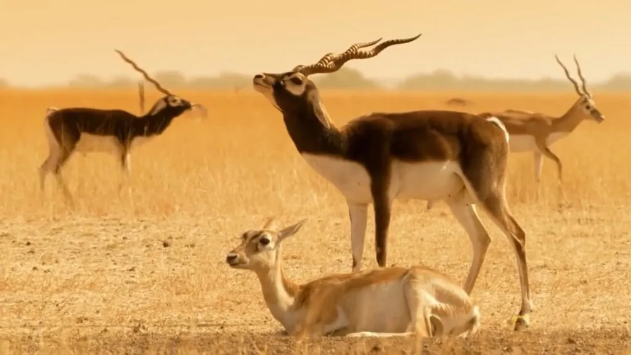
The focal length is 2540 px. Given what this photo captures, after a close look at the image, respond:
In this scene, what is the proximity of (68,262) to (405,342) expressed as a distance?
9.92 meters

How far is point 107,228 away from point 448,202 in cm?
855

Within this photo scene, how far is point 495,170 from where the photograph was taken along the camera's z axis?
60.2ft

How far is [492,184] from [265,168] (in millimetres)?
19822

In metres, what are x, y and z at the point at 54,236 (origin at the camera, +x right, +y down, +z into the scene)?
(-2.67, 0.61, 25.98)

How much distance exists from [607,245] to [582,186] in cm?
923

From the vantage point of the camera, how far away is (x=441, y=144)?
18.3m

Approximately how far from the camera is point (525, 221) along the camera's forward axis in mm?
28391

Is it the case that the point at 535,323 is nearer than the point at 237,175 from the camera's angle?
Yes

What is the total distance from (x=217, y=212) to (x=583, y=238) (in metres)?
4.87

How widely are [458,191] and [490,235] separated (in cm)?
776

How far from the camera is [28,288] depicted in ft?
65.6

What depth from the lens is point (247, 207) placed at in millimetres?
29594

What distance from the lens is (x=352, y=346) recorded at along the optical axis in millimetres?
13297

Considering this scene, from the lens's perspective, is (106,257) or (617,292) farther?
(106,257)

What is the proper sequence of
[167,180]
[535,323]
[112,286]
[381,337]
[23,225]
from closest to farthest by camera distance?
1. [381,337]
2. [535,323]
3. [112,286]
4. [23,225]
5. [167,180]

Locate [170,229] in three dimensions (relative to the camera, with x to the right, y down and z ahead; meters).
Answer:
(-1.53, 0.55, 26.67)

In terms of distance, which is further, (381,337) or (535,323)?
(535,323)

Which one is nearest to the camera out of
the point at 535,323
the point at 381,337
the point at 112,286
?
the point at 381,337

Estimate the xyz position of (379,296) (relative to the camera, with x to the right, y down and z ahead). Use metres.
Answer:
(0.38, 0.69, 14.79)

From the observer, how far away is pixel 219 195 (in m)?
30.7

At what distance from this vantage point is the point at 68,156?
35656 millimetres

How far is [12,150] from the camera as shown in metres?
44.2
